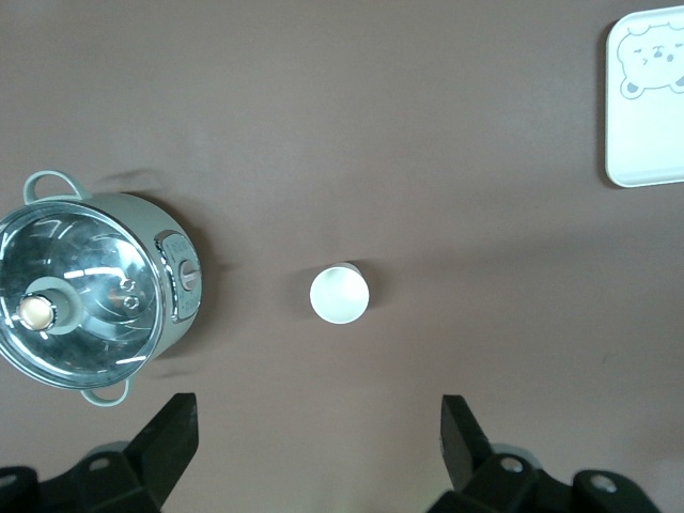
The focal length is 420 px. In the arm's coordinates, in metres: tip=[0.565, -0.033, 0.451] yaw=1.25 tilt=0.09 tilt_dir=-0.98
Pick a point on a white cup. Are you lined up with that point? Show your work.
White cup: pixel (338, 294)
Where the gripper would land: (355, 254)
Offset right in the picture ≈ -0.021 m
Offset up in the picture ≈ -0.043 m
Picture right, in the arm's axes = (cos(yaw), sin(yaw)) = (cos(1.25), sin(1.25)) = (0.315, 0.949)
Picture up, in the arm's axes = (-sin(yaw), cos(yaw)) = (-0.949, 0.315)
Move = offset right × picture right + offset up × picture up = -0.021 × (0.315, 0.949) + (-0.043) × (-0.949, 0.315) = (0.034, -0.033) m
Target = tip + move = (0.565, -0.033) + (0.034, -0.033) = (0.599, -0.066) m
Length of the move = √(0.034² + (-0.033)²) = 0.047 m
Lined up (within 0.02 m)? 0.047 ≥ 0.02, so no
